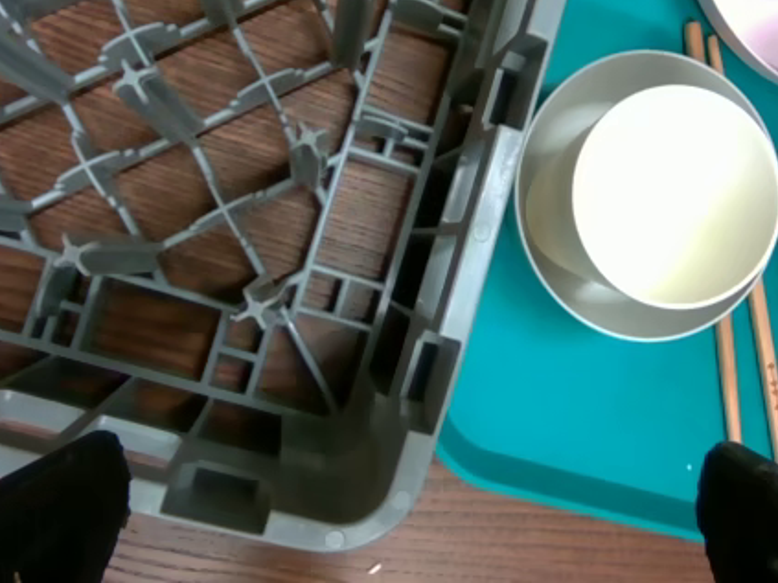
finger alignment to the small white bowl located at (628, 74) (centimeters; count right and up as positive): [9, 3]
the small white cup sideways correction (centimeters; use signs: + is right): 8
fingertip-to-teal tray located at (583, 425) lateral offset (centimeters; use signs: + is right): 8
end effector to the small white bowl located at (628, 74) axial (centimeters): 18
